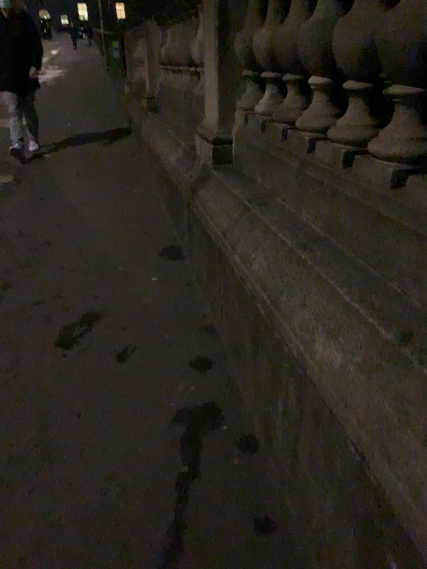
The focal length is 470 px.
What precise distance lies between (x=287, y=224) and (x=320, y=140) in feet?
0.98

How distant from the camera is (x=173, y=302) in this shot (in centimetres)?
252

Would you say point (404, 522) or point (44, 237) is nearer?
point (404, 522)

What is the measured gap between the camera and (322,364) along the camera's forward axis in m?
1.07

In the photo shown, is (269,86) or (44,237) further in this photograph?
(44,237)

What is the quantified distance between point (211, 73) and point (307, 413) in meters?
1.82

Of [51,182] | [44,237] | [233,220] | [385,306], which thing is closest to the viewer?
[385,306]

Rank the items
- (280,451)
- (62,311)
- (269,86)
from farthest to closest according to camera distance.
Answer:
(62,311), (269,86), (280,451)

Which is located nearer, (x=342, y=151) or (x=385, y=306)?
(x=385, y=306)

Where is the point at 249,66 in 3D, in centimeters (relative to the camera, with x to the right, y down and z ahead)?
(17, -98, 218)

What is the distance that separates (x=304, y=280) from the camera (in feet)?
4.29

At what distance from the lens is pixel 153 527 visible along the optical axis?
1396 millimetres

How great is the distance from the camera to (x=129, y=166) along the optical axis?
4.79 meters

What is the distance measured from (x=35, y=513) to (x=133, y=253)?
1842 millimetres

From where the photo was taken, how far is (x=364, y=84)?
4.39 feet

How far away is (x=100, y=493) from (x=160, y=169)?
2.93m

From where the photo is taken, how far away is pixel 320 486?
112 cm

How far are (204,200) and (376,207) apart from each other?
1230 mm

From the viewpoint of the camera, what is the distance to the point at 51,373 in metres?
2.04

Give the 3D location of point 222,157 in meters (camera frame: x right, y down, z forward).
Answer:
(0.05, -0.61, 2.37)

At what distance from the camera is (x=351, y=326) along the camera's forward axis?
1059 millimetres

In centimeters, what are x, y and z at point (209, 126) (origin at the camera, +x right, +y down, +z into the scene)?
(-2, -78, 242)

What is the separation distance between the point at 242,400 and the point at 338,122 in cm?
104
